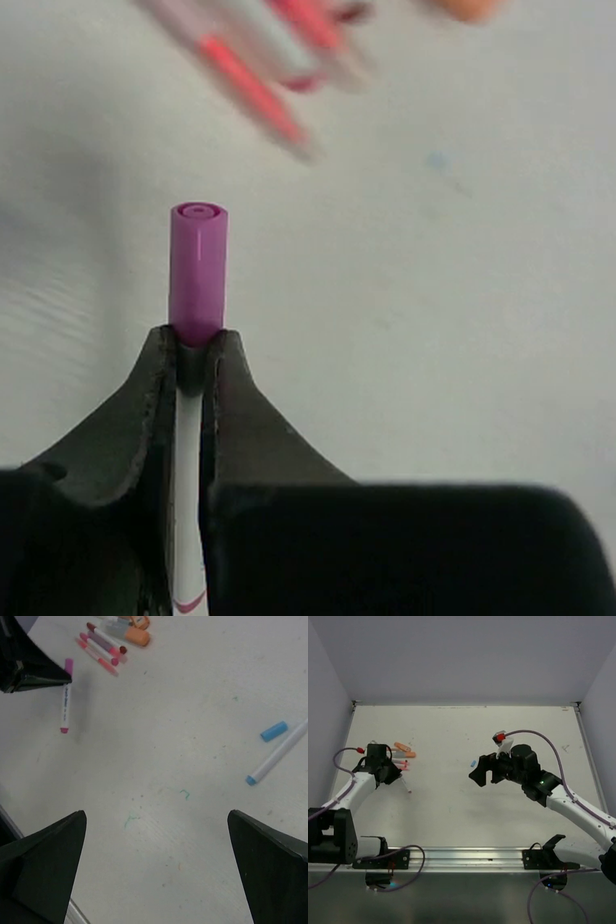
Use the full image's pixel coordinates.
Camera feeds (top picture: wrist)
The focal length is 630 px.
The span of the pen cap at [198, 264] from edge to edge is 0.5 in.
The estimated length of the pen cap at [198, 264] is 1.2 in.
